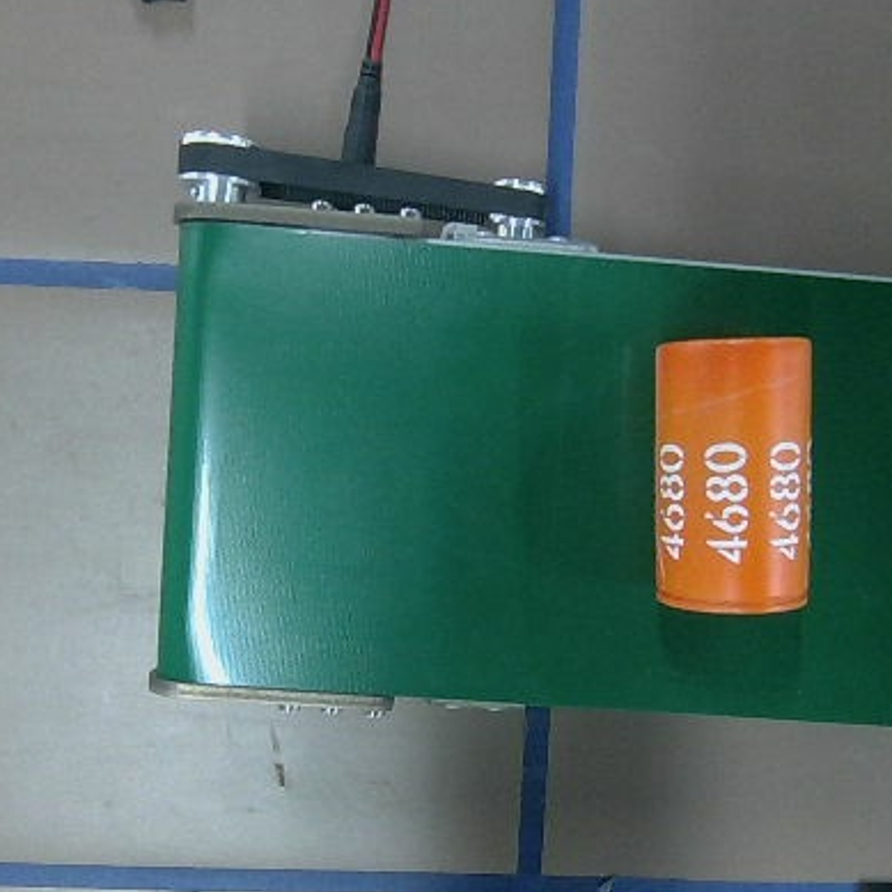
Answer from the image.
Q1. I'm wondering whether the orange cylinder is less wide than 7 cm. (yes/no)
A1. Yes

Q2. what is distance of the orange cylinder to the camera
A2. About 30.4 cm

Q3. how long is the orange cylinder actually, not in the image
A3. About 7.9 cm

